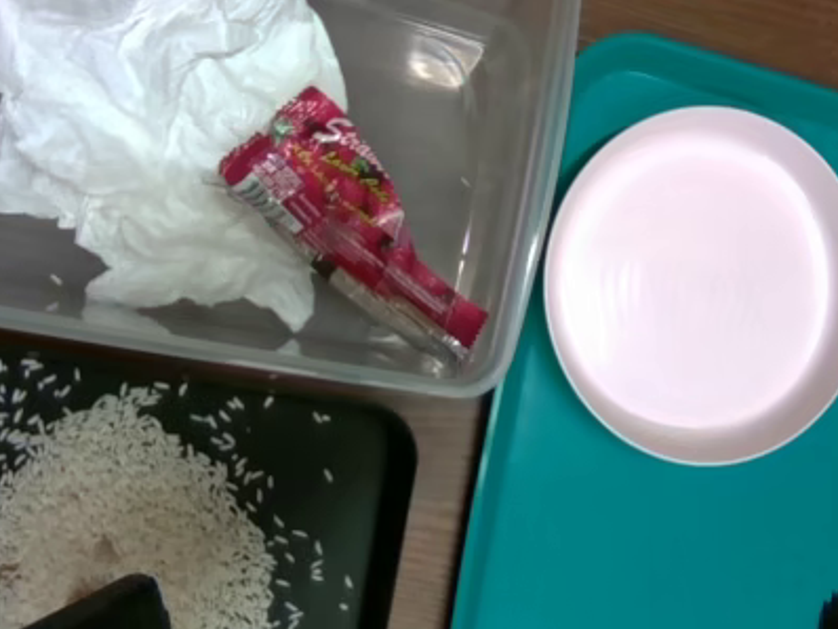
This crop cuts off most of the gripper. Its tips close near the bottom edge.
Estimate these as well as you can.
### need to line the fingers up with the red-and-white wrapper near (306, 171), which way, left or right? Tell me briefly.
Should be left.

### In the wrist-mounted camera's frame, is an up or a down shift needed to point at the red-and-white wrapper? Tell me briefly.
Up, toward the red-and-white wrapper.

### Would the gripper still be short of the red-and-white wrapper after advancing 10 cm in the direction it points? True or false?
True.

